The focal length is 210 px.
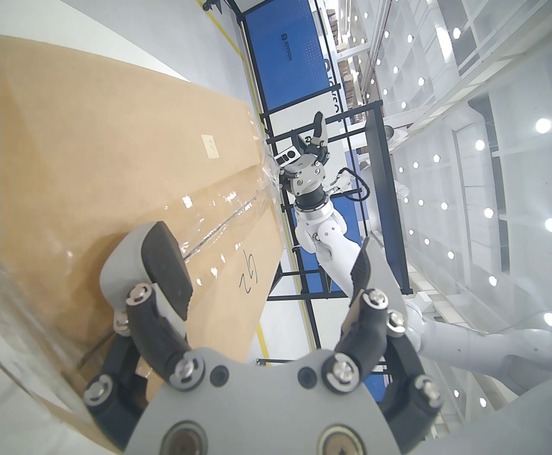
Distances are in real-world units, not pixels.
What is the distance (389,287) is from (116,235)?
127 mm

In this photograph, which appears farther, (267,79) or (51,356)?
(267,79)

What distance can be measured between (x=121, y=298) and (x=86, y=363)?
3.2 centimetres

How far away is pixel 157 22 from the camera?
1218 millimetres

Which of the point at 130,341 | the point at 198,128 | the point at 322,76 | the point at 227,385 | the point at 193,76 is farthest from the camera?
the point at 322,76

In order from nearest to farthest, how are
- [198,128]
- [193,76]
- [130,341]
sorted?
[130,341], [198,128], [193,76]

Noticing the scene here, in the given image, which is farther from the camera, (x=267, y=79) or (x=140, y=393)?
(x=267, y=79)

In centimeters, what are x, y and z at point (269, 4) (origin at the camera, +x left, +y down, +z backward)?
(-8.0, -304.7, -255.9)

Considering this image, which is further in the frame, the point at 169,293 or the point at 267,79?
the point at 267,79

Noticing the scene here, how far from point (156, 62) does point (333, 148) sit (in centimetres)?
276.4

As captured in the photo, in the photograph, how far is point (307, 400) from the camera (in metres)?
0.051

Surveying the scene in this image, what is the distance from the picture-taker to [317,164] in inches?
14.20

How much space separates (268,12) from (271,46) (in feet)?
1.458

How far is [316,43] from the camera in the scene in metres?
2.529

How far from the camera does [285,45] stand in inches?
103.98

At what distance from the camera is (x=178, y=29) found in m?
1.436

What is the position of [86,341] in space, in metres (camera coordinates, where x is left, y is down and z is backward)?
(0.071, 0.044, -0.078)

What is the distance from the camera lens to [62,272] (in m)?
0.072

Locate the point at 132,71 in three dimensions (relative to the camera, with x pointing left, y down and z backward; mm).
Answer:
(79, -96, -117)

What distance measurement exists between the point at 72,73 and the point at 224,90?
244.5 cm

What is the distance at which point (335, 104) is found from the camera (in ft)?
8.727

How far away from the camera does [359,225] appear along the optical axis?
295.1 cm

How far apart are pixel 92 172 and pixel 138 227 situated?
3.1cm
